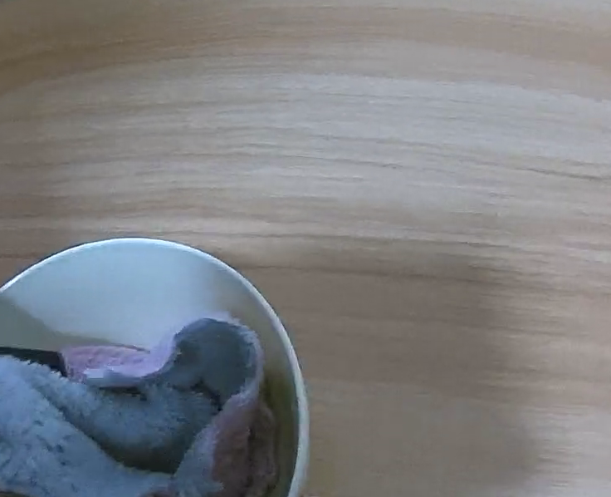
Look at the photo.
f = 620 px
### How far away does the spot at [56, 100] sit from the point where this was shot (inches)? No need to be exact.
around 13 inches

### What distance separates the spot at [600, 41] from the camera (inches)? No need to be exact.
around 11 inches

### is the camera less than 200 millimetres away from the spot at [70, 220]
nope

